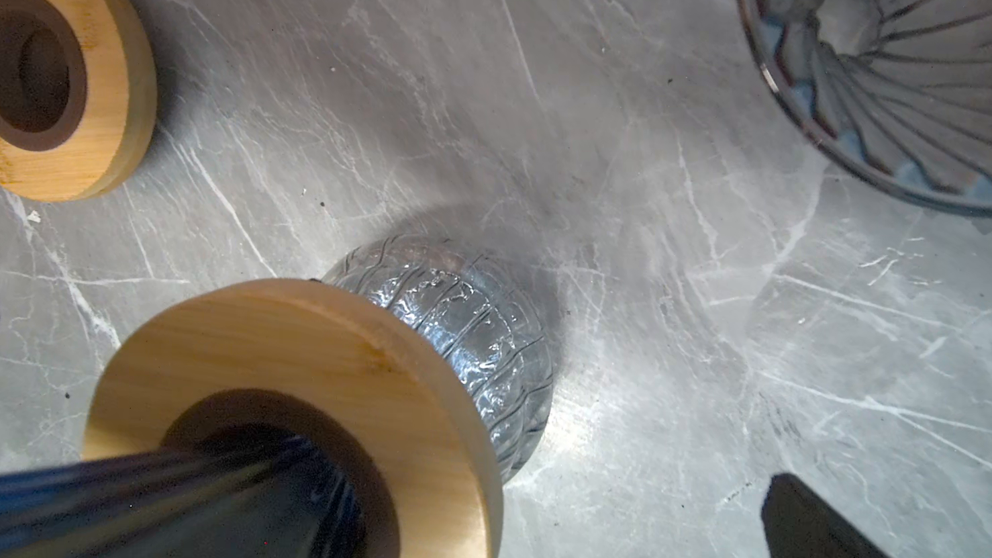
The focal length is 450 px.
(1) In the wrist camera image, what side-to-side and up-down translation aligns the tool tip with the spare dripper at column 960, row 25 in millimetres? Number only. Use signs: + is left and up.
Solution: (-148, 79)
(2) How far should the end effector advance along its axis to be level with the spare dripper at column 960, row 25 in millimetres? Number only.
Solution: 110
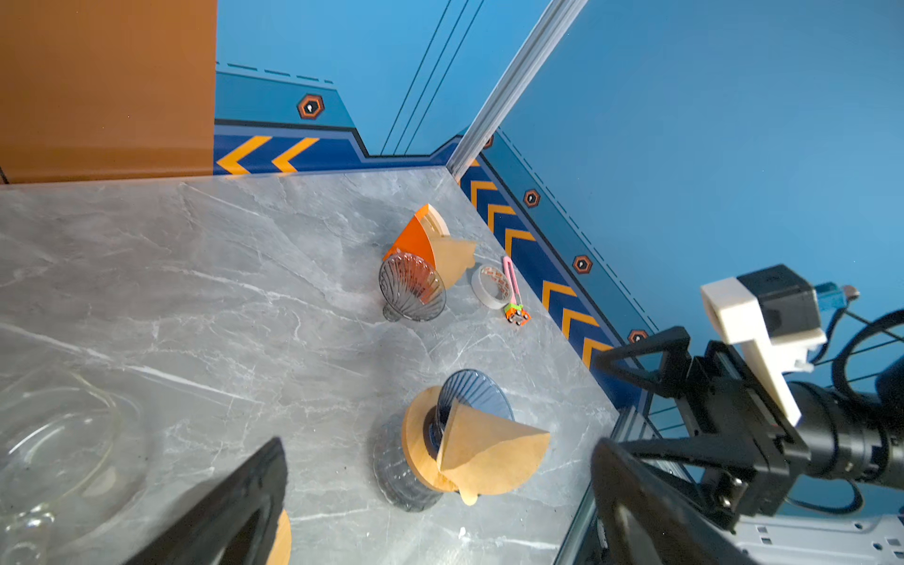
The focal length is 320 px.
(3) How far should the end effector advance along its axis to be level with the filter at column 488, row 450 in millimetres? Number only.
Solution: 113
